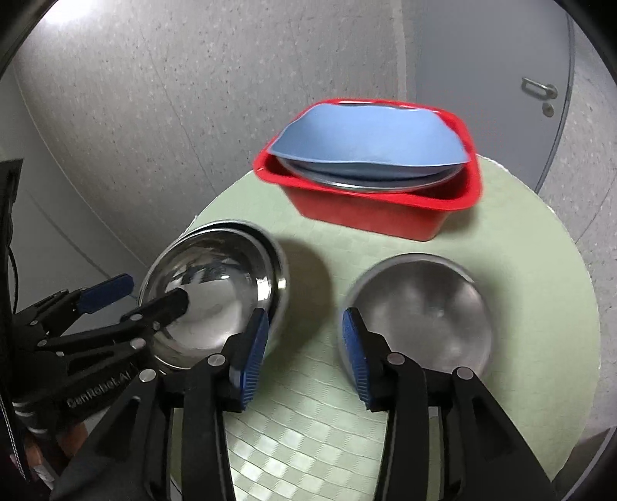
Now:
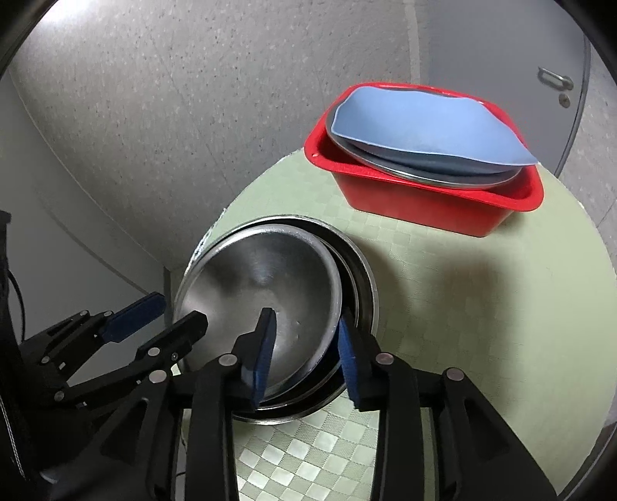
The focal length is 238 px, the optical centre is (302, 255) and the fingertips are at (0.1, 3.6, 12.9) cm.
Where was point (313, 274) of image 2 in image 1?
[255, 272]
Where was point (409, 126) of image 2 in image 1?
[358, 139]
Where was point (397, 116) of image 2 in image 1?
[348, 131]
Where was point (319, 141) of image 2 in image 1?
[267, 158]
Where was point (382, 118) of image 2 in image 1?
[334, 133]
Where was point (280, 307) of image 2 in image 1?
[237, 300]
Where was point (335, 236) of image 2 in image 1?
[266, 240]
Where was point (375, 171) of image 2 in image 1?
[309, 182]
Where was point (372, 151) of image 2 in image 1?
[305, 165]
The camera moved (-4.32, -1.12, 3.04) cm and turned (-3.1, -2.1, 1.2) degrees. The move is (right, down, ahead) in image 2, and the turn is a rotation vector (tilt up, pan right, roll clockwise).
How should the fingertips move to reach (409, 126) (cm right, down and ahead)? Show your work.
Match in image 1: (358, 139)
Lens distortion: too large to triangulate
Estimated depth ≈ 22.3 cm
Right of the camera ≈ 12.3 cm
Down from the camera ≈ -14.8 cm
From the fingertips = (right, down, depth) − fingertips = (12.3, -14.8, 22.3) − (0.1, 3.6, 12.9) = (12.2, -18.4, 9.4) cm
Would closing now pinch that exact spot? no
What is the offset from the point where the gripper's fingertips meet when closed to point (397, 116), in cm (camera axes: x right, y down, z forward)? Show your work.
Match in image 1: (348, 131)
Lens distortion: too large to triangulate
Estimated depth ≈ 22.4 cm
Right of the camera ≈ 10.8 cm
Down from the camera ≈ -15.9 cm
From the fingertips = (right, down, depth) − fingertips = (10.8, -15.9, 22.4) − (0.1, 3.6, 12.9) = (10.7, -19.5, 9.5) cm
Would closing now pinch that exact spot? no
